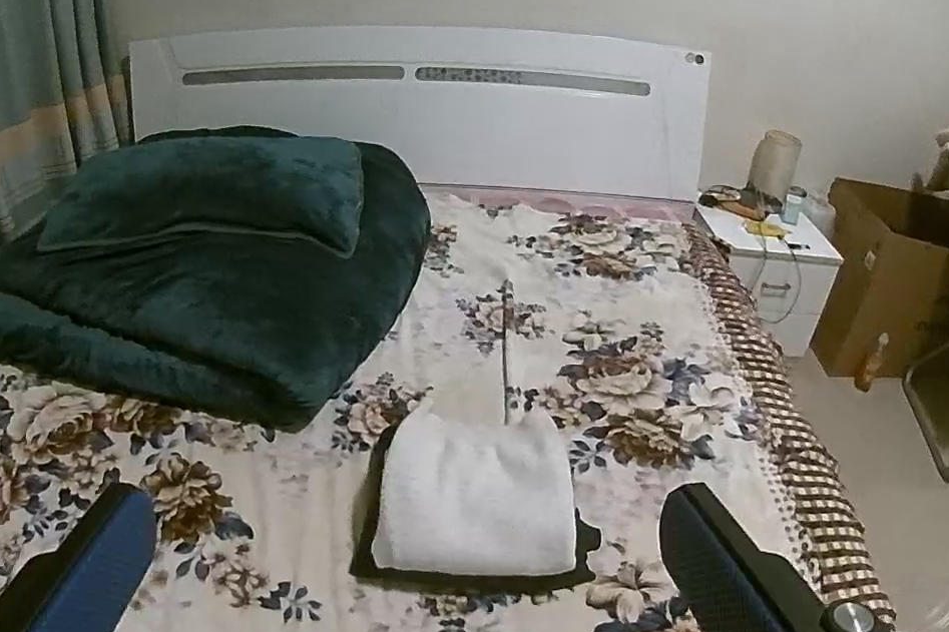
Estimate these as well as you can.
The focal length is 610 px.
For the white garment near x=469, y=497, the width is 23.5 centimetres.
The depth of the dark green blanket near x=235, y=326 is 95.4 centimetres.
